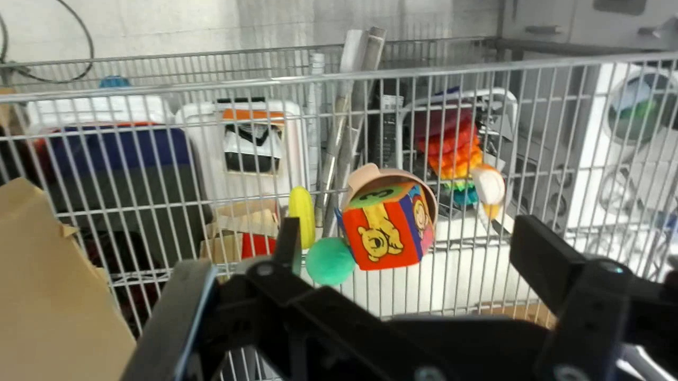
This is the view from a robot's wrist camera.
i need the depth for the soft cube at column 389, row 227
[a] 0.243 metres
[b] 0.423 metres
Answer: [b]
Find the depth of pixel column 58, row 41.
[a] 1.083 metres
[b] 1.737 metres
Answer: [a]
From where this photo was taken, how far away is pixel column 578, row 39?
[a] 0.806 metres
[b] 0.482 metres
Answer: [a]
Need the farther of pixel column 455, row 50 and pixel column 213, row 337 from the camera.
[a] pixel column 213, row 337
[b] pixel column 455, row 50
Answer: [b]
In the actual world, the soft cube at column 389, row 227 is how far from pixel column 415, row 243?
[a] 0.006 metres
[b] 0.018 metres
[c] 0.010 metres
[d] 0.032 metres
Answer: [d]
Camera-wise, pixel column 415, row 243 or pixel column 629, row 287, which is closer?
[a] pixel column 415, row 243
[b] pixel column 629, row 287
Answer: [b]
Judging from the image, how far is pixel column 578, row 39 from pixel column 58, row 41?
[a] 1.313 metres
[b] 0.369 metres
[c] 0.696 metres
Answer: [a]
